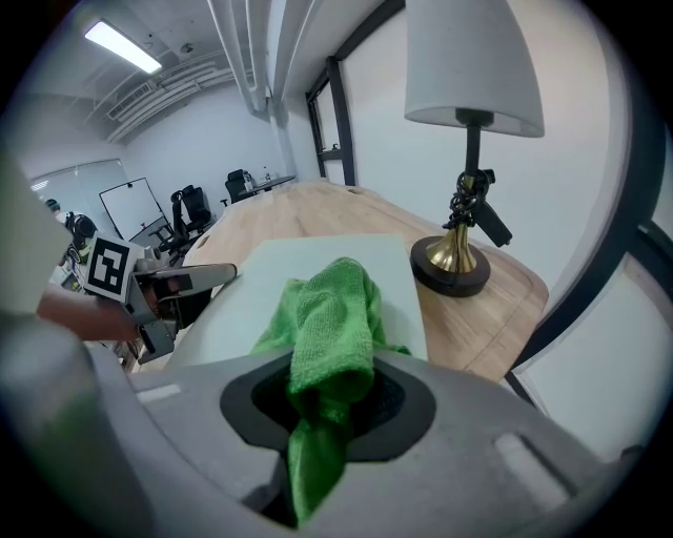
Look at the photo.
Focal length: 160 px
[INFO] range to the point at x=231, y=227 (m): 0.574
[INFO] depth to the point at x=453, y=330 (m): 0.154
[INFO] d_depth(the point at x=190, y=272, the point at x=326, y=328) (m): 0.064
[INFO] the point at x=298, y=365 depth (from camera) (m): 0.072
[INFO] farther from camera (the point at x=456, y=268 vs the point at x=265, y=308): point at x=456, y=268
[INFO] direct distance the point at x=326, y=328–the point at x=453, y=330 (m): 0.165
